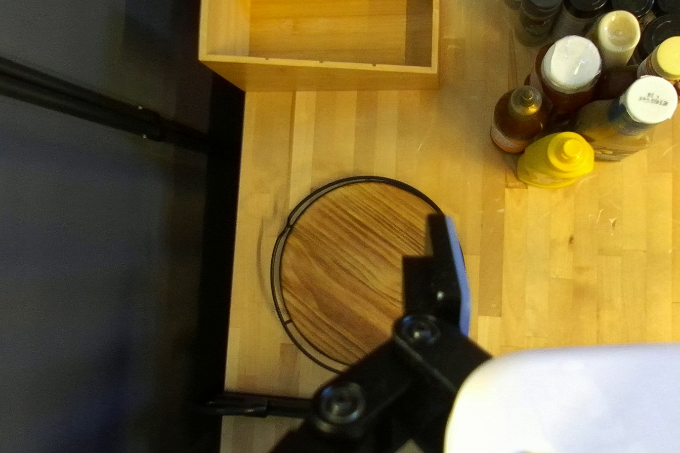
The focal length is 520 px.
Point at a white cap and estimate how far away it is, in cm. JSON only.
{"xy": [573, 57], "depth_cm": 51.1}
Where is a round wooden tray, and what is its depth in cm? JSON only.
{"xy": [355, 227], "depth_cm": 65.4}
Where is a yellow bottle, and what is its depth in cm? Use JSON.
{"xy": [556, 159], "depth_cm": 51.7}
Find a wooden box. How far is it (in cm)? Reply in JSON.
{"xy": [319, 22], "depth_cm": 70.0}
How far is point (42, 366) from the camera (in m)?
0.58
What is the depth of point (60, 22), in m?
0.61
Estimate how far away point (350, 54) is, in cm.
69.1
